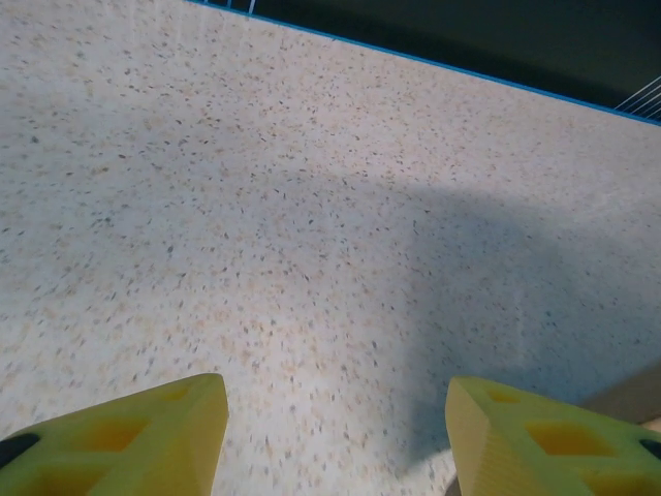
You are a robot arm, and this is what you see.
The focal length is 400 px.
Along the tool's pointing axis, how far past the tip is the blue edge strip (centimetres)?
40.2 centimeters or so.

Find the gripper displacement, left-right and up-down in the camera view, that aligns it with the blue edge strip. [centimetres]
The move is 15.9 centimeters to the right and 4.1 centimeters up.

